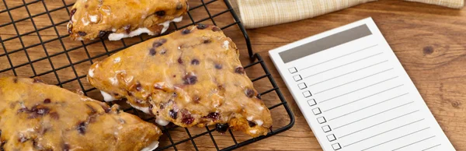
- What does the glazed scone near [185, 82] measure lengthwise?
[1] 5 inches
[2] 10 inches
[3] 1 inch
[4] 2 inches
- [1] 5 inches
- Tell me the distance from the viewpoint to the glazed scone near [185, 82].
[1] 53 inches
[2] 114 inches
[3] 246 inches
[4] 25 inches
- [4] 25 inches
